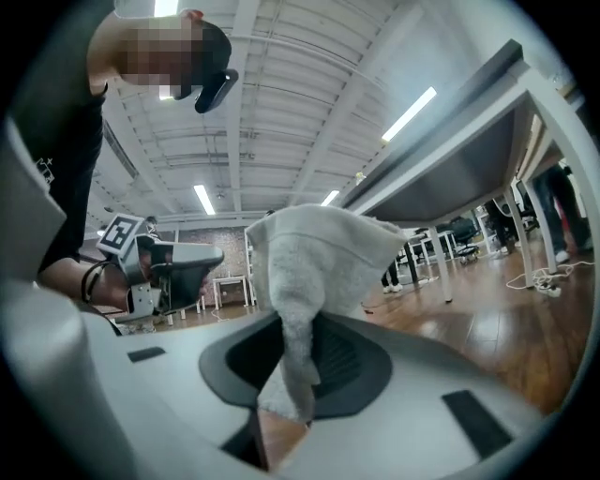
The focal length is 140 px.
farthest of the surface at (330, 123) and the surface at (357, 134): the surface at (357, 134)
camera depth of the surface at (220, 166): 2.73 m
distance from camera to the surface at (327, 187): 4.48 m
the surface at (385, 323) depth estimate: 0.98 m
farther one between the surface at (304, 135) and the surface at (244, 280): the surface at (244, 280)
